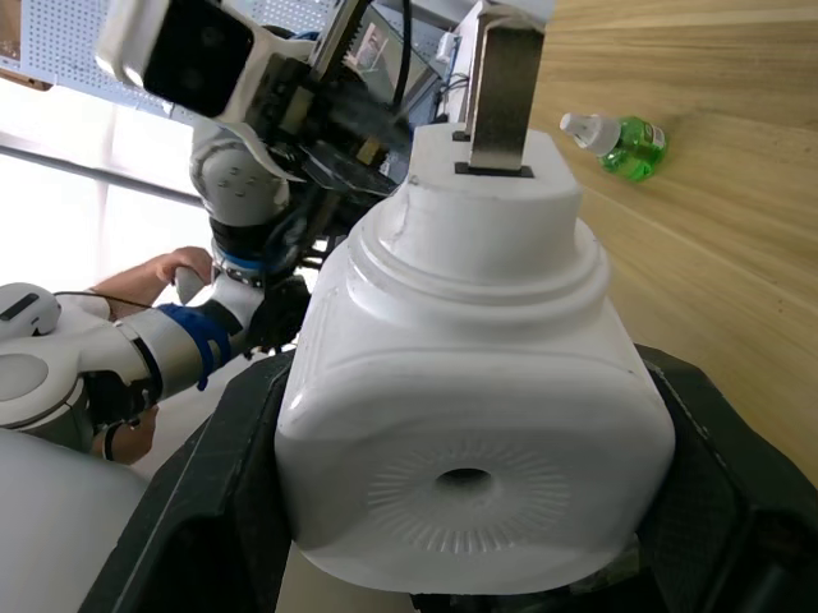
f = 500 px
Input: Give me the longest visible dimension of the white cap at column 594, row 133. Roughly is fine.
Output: 2 inches
